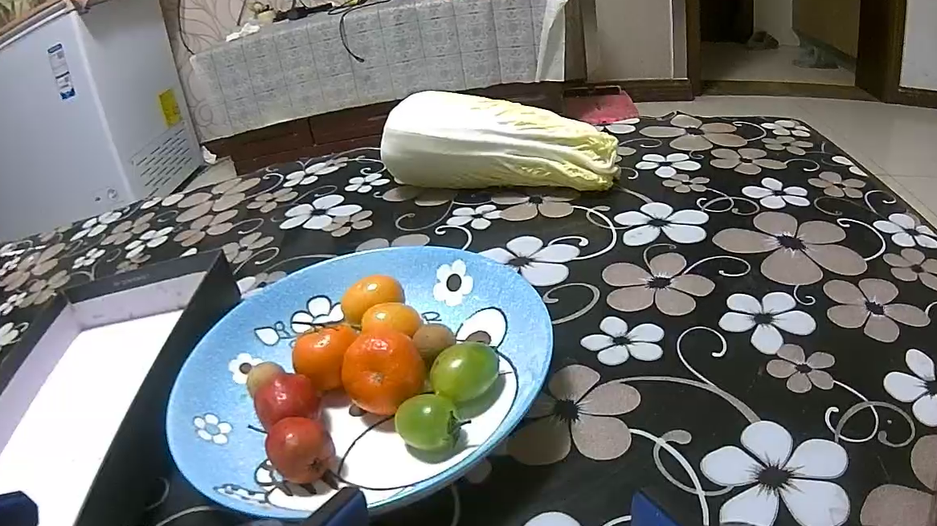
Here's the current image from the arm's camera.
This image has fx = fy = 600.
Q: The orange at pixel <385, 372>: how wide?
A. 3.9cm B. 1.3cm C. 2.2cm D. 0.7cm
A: A. 3.9cm
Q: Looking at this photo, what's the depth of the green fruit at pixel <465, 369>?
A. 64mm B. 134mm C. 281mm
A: C. 281mm
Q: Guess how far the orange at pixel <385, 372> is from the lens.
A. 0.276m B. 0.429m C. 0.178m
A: A. 0.276m
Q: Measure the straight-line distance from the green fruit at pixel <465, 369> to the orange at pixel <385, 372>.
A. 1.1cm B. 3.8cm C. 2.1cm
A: B. 3.8cm
